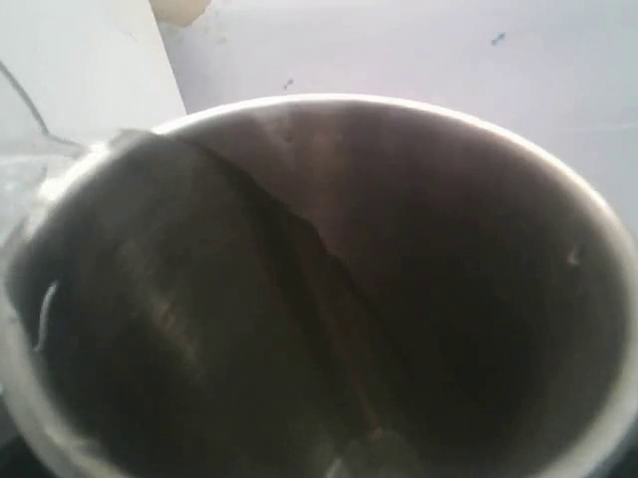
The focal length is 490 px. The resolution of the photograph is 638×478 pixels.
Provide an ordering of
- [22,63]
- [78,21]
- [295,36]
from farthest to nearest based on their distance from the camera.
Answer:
[295,36]
[78,21]
[22,63]

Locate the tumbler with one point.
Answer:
(399,280)

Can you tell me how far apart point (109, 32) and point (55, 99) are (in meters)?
0.101

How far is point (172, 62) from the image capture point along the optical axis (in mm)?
513

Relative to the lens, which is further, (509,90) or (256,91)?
(256,91)

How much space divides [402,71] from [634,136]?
0.613 feet

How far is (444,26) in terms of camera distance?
16.47 inches

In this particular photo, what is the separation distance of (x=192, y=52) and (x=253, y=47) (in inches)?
2.73

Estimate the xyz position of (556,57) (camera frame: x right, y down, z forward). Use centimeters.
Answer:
(18.7, -12.4, 38.7)

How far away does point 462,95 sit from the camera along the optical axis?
41.4 cm

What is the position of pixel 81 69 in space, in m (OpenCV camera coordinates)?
(-0.167, -0.104, 0.350)

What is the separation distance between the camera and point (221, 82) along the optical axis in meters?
0.499

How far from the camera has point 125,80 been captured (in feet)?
1.280

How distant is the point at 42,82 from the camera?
31.5 centimetres

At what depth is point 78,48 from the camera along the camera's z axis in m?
0.355

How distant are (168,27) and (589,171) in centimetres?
40.8

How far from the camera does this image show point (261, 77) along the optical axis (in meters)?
0.483

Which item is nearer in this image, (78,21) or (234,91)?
(78,21)
